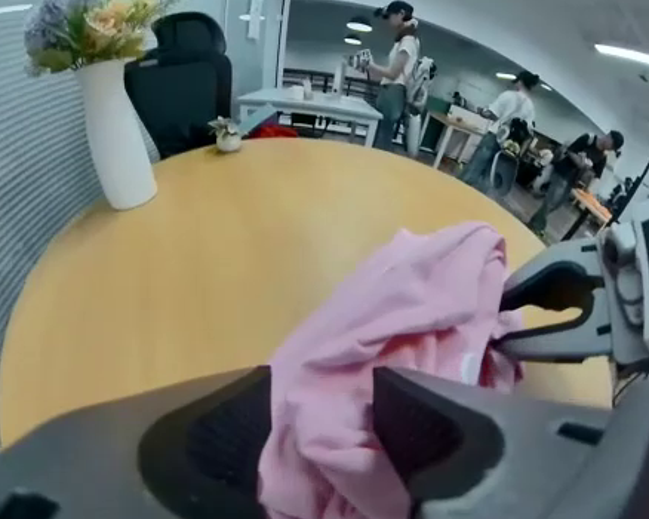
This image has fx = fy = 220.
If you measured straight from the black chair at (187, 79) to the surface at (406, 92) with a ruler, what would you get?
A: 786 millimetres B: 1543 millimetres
B
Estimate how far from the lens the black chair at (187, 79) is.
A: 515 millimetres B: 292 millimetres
A
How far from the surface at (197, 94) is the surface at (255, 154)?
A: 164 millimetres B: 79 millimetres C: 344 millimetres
C
